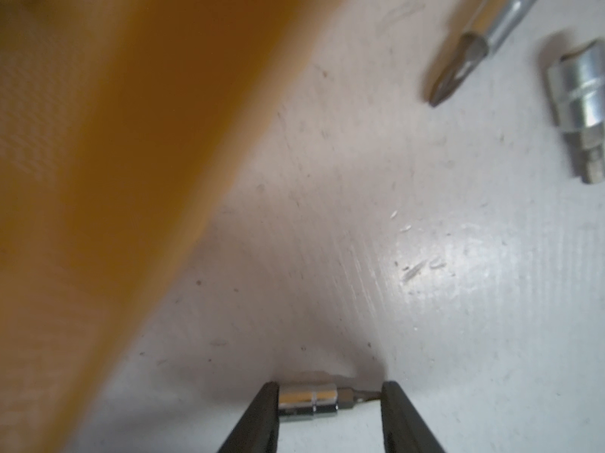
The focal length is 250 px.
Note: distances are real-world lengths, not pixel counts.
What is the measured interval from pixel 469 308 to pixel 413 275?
0.024 metres

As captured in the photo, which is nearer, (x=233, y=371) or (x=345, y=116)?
(x=345, y=116)

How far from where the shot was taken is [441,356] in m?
0.090

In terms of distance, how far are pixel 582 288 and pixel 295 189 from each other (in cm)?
10.0

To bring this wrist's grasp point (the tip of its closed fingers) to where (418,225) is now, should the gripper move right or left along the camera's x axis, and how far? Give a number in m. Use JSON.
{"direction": "right", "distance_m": 0.033}

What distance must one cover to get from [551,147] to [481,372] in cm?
7.6

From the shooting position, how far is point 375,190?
0.075 meters

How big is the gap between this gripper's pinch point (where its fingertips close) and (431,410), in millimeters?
51

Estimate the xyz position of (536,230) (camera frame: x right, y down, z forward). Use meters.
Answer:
(0.073, 0.001, 0.077)

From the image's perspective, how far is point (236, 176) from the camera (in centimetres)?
7.4

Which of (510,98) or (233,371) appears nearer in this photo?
(510,98)

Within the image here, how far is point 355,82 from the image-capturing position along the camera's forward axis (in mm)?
67

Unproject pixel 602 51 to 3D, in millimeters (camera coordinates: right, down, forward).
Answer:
(75, -41, 63)

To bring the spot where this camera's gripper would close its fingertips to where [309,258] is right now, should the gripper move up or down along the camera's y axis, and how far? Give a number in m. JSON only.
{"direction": "up", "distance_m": 0.044}

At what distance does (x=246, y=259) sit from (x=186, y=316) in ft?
0.095

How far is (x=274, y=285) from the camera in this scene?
0.083 m

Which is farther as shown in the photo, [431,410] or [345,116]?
[431,410]

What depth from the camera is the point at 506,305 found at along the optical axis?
8.4cm

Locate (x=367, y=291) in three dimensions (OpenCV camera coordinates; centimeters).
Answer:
(2.2, 2.0, 8.3)

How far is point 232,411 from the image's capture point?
9.6 centimetres

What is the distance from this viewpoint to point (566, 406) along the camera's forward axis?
0.096 m

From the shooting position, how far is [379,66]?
0.066m

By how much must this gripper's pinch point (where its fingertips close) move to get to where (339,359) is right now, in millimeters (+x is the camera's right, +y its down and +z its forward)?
(11, -9, -3)

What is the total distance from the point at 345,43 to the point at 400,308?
7.5cm

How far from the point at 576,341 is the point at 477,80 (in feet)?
0.311
